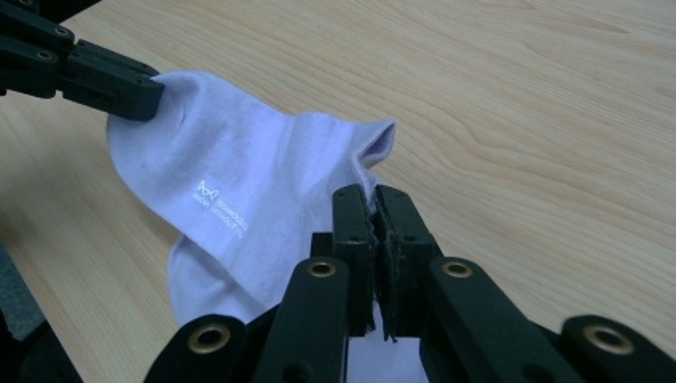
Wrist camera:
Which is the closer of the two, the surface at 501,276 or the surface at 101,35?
the surface at 501,276

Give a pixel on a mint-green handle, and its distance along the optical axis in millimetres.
I can't see the mint-green handle here.

